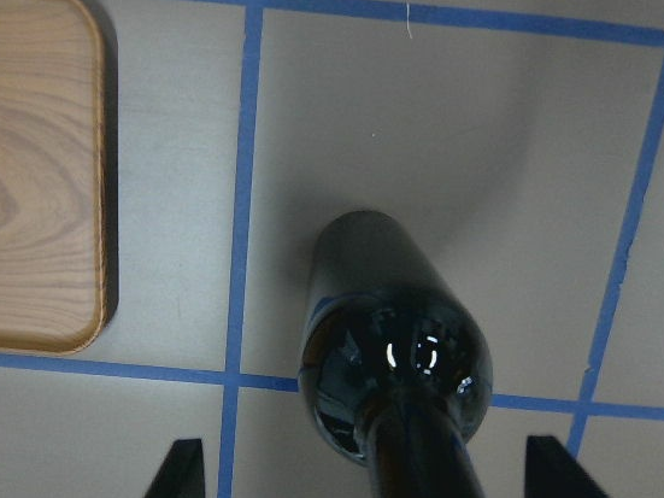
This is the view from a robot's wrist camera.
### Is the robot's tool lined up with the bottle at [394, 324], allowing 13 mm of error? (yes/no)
No.

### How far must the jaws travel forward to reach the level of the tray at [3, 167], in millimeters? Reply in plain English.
Measured along the approach axis, the fingertips are short of the tray at [3, 167] by 188 mm.

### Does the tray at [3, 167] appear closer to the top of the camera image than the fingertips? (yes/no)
Yes.

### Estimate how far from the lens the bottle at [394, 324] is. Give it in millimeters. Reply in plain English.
The image puts the bottle at [394, 324] at a depth of 192 mm.

